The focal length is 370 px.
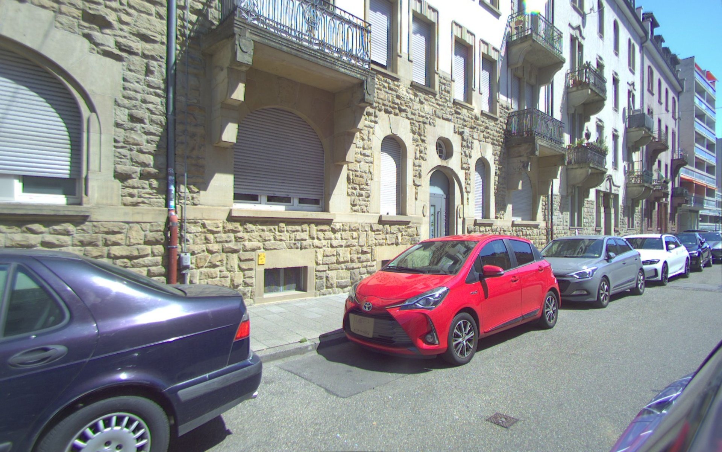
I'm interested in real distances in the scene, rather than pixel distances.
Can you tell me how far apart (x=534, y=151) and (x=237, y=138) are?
10419mm

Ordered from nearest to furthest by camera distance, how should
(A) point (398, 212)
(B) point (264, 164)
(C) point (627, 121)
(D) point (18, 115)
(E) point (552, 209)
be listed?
(D) point (18, 115), (B) point (264, 164), (A) point (398, 212), (E) point (552, 209), (C) point (627, 121)

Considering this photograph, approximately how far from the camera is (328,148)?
27.3 feet

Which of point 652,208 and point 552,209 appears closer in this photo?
point 552,209

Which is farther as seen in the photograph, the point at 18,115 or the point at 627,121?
the point at 627,121

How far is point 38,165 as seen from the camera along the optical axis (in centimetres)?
520

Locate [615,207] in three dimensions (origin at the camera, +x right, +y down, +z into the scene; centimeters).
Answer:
(1560, -81, 2250)

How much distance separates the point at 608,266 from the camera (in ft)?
25.6

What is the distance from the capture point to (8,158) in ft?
16.3

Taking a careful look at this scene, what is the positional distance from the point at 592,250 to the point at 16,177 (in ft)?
38.7

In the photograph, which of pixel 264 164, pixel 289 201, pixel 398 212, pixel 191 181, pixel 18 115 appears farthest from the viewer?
pixel 398 212

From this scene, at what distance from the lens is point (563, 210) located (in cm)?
1706

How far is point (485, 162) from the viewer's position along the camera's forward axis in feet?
42.6

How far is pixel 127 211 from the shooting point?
5.66 m

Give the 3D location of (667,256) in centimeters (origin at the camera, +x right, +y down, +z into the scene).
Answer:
(892, 96, 1068)

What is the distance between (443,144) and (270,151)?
19.9 feet

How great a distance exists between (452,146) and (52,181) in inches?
382

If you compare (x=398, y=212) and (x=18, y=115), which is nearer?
(x=18, y=115)

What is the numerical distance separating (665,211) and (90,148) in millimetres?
40109

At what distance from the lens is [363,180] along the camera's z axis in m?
8.91

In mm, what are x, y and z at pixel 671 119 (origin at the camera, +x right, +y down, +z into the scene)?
(28671, -8871, 33904)

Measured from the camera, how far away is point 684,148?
42.5 m

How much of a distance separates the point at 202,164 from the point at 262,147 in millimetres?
1356
